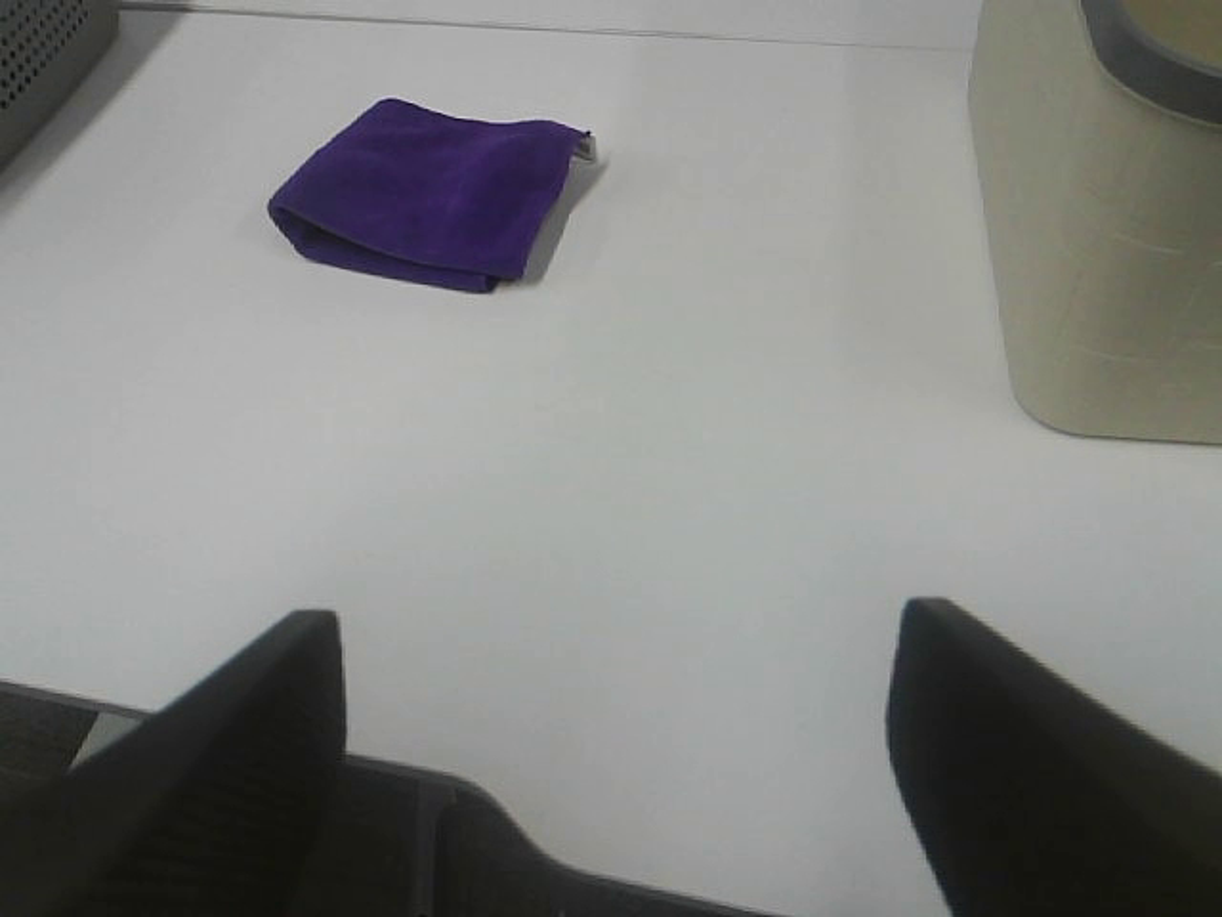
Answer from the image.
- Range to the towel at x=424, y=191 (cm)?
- 61.9 cm.
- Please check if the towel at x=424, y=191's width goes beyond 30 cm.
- No.
